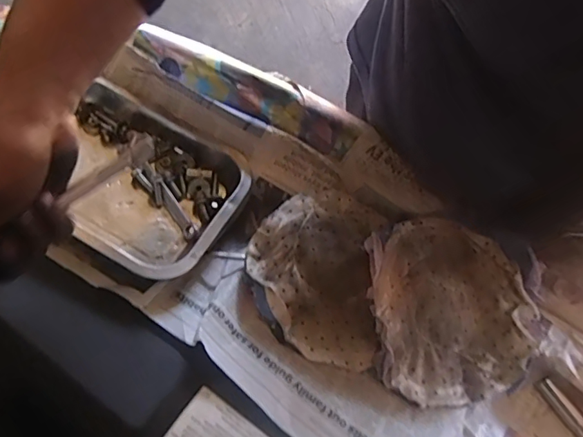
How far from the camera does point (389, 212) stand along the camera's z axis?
531 millimetres

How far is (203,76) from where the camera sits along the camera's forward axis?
0.553 m

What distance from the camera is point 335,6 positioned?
6.944ft

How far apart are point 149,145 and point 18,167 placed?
0.118m

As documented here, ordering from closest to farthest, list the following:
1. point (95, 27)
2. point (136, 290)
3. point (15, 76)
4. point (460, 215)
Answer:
point (15, 76) → point (95, 27) → point (136, 290) → point (460, 215)

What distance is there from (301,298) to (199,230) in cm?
13.1

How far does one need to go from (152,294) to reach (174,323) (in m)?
0.038

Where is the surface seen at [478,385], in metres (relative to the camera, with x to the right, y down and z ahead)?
(0.172, 0.156, 0.472)

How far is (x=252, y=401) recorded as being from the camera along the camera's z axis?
41.9cm

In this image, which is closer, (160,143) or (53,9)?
(53,9)

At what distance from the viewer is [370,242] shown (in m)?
0.472

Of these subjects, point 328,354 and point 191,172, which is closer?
point 328,354

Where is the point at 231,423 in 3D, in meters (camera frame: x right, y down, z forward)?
(-0.052, 0.178, 0.415)

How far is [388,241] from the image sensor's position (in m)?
0.486

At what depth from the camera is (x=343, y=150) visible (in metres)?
0.534

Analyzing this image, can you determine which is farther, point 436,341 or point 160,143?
point 160,143

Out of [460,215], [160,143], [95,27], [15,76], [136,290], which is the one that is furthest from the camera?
[160,143]

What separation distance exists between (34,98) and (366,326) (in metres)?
0.344

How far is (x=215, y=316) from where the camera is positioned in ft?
1.445

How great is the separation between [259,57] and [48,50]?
1.774 metres

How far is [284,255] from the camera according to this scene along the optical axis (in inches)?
18.93

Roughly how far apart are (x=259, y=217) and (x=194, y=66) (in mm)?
186

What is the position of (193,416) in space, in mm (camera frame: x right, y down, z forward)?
(-85, 172, 412)
